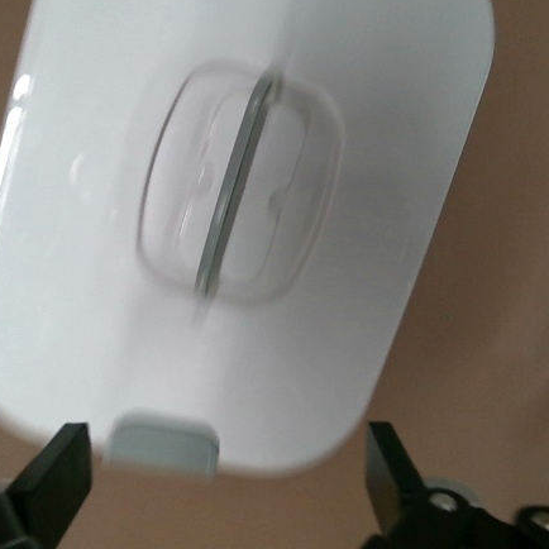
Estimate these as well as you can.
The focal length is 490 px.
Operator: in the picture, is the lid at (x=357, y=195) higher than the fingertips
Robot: Yes.
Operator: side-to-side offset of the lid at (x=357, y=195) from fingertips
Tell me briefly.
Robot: Something like 66 millimetres to the right.
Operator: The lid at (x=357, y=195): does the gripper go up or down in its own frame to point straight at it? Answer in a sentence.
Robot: Go up.
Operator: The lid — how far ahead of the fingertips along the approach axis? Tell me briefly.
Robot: Roughly 122 millimetres.
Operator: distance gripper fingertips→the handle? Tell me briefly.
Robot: 139 millimetres in a straight line.
